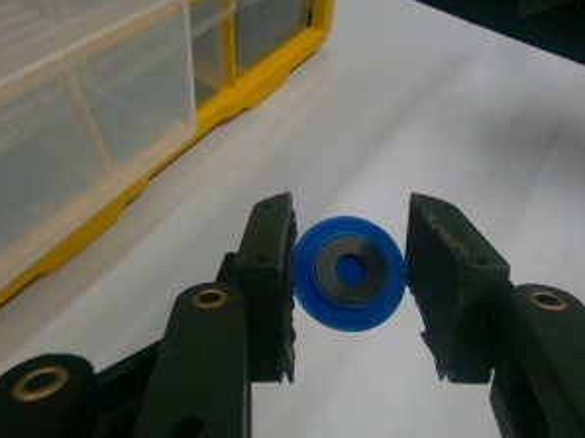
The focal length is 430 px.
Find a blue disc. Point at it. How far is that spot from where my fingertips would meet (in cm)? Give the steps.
Where the fingertips would meet: pixel (350, 230), depth ~ 11.4 cm
Blue disc: pixel (350, 260), depth ~ 9.1 cm
Ahead = object depth - fingertip depth = 9.1 - 11.4 = -2.3 cm
Right of the fingertips ~ -0.2 cm
Down from the fingertips ~ 0.5 cm
Total distance = sqrt(ahead**2 + right**2 + down**2) = sqrt((-2.3)**2 + (-0.2)**2 + 0.5**2) = 2.4 cm
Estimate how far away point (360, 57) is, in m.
0.427
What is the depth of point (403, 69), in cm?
42.4
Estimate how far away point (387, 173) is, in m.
0.335
